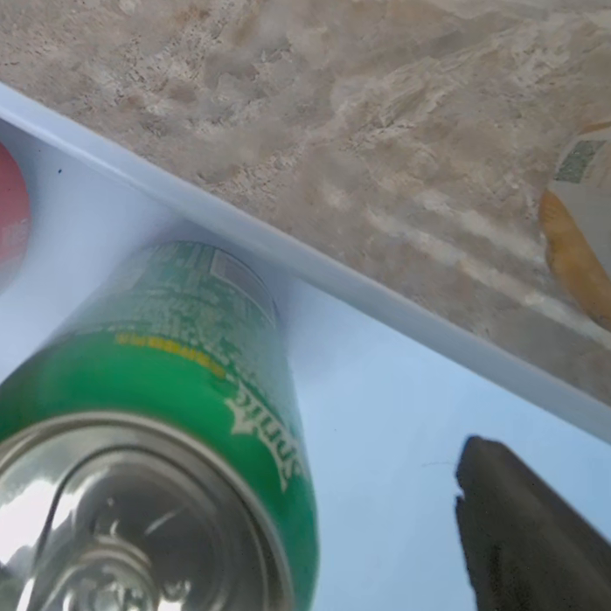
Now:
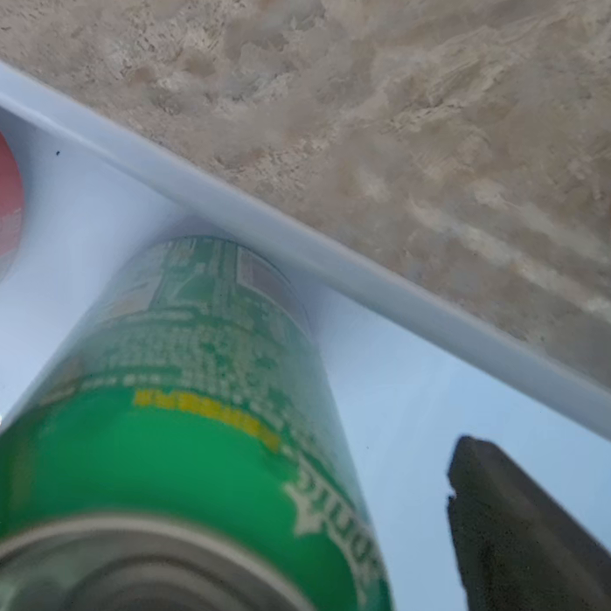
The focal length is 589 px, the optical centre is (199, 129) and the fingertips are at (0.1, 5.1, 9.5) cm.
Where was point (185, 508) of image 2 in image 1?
[151, 409]
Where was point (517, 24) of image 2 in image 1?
[456, 55]
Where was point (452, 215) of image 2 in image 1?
[404, 221]
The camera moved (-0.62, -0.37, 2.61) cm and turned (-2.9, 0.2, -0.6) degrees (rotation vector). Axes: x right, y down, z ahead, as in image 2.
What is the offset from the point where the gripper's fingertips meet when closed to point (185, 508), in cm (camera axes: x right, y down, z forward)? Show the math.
Match in image 1: (151, 409)
Lens distortion: small
Without the rotation = (151, 409) rotated by (2.9, -0.2, 0.6) degrees = (147, 373)
Disparity in y = 373 − 508 = -135 px
Pixels from centre = 373 − 129 = 244 px
Depth = (focal length × move down − pixels from centre × move ahead) ÷ disparity = (589 × (-0.37) − 244 × 2.61) ÷ (-135) = (-217.93 − 636.84) ÷ (-135) = -854.77 ÷ (-135) = 6.3 cm
Right of the camera ≈ -0.1 cm
Down from the camera ≈ 3.8 cm
Offset = (right, down, depth) − fingertips = (-0.1, 3.8, 6.3) − (0.1, 5.1, 9.5) = (-0.2, -1.3, -3.2) cm
If I closed now, would that point be between the fingertips? no
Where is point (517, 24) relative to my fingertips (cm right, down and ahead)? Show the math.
Match in image 1: (456, 55)
Lens distortion: small
Without the rotation = (456, 55) rotated by (2.9, -0.2, 0.6) degrees = (456, 27)
Disparity in x = 456 − 517 = -61 px
Pixels from centre = 456 − 199 = 257 px
Depth = (focal length × move right − pixels from centre × move ahead) ÷ disparity = (589 × (-0.62) − 257 × 2.61) ÷ (-61) = (-365.18 − 670.77) ÷ (-61) = -1035.95 ÷ (-61) = 17.0 cm
Right of the camera ≈ 9.2 cm
Down from the camera ≈ -2.8 cm
Offset = (right, down, depth) − fingertips = (9.2, -2.8, 17.0) − (0.1, 5.1, 9.5) = (9.1, -7.9, 7.5) cm
If I closed now, would that point be between the fingertips? no
